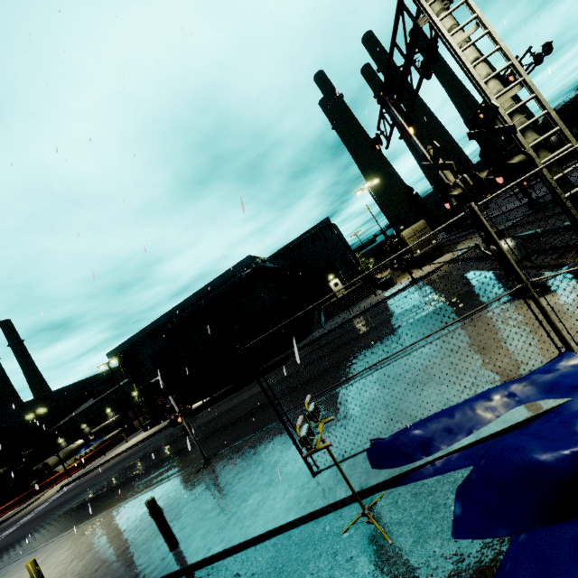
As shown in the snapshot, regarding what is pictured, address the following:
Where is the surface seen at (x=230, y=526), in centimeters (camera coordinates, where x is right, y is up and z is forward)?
(-121, -496, 602)

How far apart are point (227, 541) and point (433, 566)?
4.11 meters

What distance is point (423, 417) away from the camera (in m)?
5.71

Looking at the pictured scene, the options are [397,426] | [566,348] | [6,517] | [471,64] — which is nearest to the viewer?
[566,348]

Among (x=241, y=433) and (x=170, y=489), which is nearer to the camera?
(x=170, y=489)

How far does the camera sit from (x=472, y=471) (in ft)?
12.2

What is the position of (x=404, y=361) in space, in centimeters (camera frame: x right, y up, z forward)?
(356, -225, 895)

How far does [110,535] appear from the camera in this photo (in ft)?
31.5

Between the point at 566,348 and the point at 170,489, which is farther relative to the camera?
the point at 170,489

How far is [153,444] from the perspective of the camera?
24.3 meters

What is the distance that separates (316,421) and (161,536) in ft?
20.5

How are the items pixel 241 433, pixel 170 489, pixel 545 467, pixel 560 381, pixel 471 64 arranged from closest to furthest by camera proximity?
pixel 545 467, pixel 560 381, pixel 471 64, pixel 170 489, pixel 241 433

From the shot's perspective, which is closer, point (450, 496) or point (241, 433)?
point (450, 496)

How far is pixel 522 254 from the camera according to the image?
25.8 feet

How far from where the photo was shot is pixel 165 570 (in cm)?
591

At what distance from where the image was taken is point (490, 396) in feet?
15.9

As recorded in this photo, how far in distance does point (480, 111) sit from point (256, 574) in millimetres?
27500

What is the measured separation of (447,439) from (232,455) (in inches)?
303

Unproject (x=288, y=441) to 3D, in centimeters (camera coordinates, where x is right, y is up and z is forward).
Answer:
(-1, -441, 838)

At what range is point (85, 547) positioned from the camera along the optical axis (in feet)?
32.4

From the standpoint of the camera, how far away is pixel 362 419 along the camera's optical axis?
705cm

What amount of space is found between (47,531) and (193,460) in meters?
12.2

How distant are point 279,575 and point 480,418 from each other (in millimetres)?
3941
